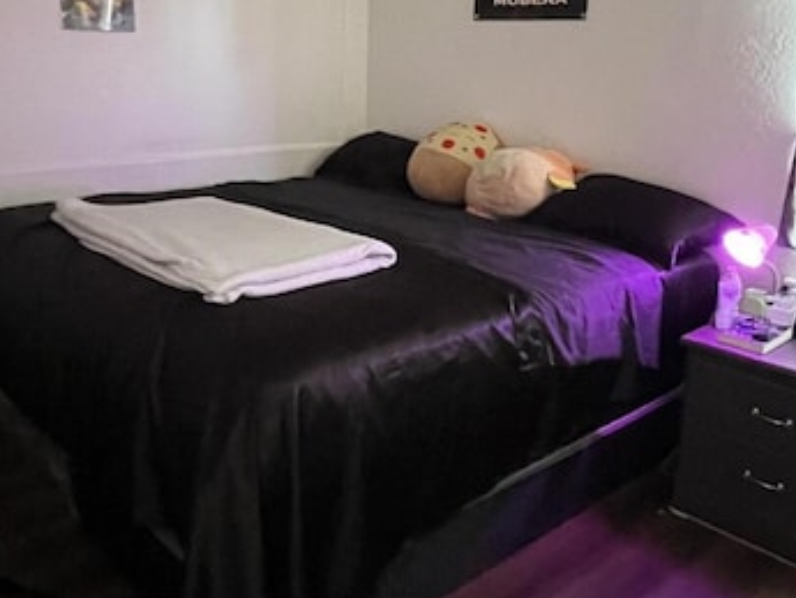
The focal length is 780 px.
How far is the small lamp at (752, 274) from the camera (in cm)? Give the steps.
Endpoints: (725, 231), (725, 326)
True size ~ 31.1 cm
Apparent size = 326 - 231 = 95 px
Distance from the camera = focal length * true size / apparent size = 780 * 31.1 / 95 = 255.3 cm
